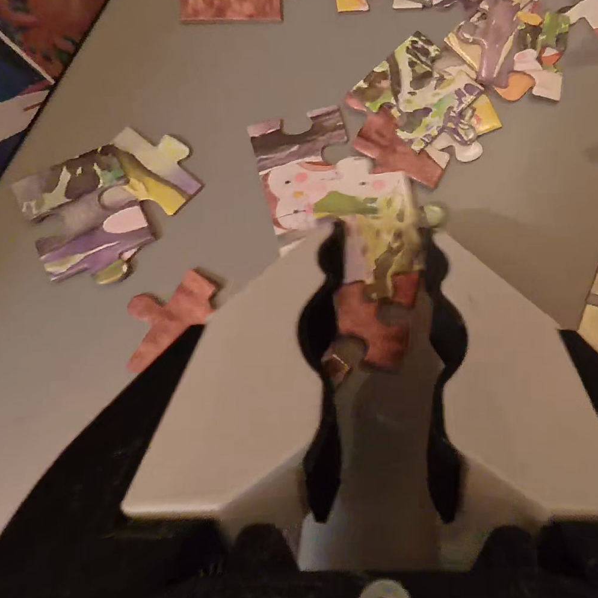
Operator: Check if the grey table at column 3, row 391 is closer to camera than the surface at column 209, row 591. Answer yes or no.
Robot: no
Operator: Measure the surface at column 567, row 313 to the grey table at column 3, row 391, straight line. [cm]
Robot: 17.0 centimeters
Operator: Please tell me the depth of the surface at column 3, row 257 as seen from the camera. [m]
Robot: 0.165 meters
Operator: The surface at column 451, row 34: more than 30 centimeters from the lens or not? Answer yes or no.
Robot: no
